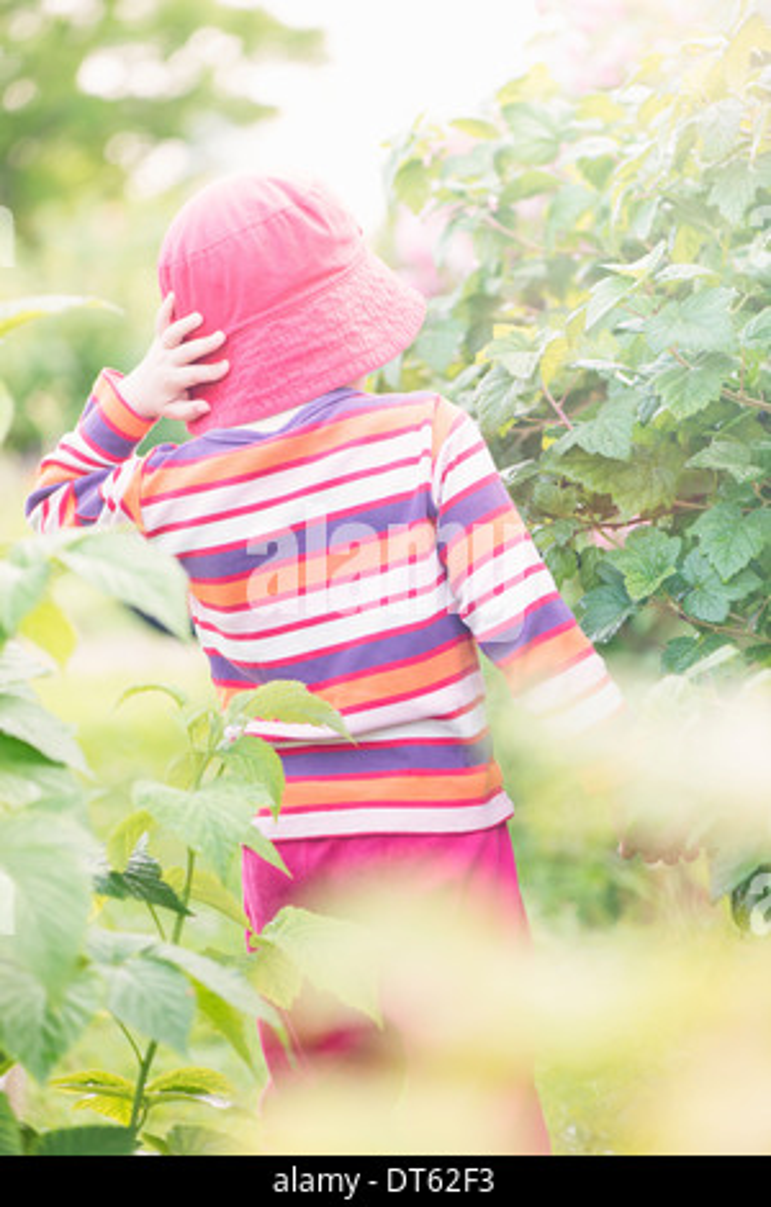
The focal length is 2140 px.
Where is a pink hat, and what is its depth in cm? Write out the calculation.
Pixel: (283, 294)
Edge pixels: (191, 199), (361, 376)
Size in pixels = sqrt((361 - 191)^2 + (376 - 199)^2) = 245 px
Real size: about 21.3 cm
Depth = focal length * real size / size in pixels = 2140 * 21.3 / 245 = 186.0 cm
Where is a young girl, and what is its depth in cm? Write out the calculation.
Pixel: (330, 545)
Edge pixels: (199, 199), (515, 923)
Size in pixels = sqrt((515 - 199)^2 + (923 - 199)^2) = 790 px
Real size: about 68.9 cm
Depth = focal length * real size / size in pixels = 2140 * 68.9 / 790 = 186.6 cm
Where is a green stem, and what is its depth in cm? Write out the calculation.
Pixel: (152, 1046)
Edge pixels: (132, 1128), (194, 853)
Size in pixels = sqrt((194 - 132)^2 + (1128 - 853)^2) = 282 px
Real size: about 20.5 cm
Depth = focal length * real size / size in pixels = 2140 * 20.5 / 282 = 155.6 cm
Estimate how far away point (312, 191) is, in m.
1.87
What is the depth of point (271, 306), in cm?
185.5
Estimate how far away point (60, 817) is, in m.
1.32
